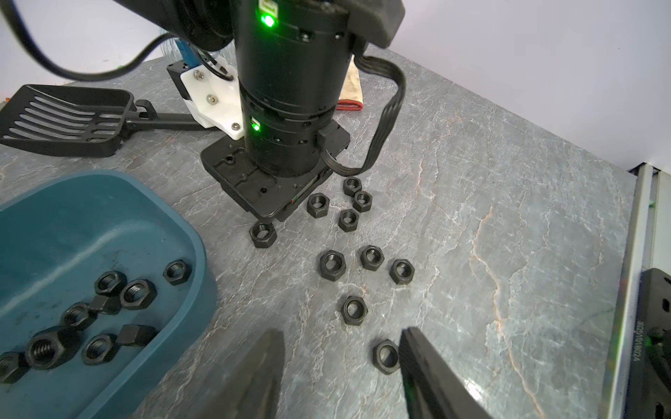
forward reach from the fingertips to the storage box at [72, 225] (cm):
11.1
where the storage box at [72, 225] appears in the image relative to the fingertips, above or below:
above
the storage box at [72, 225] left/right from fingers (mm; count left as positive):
229
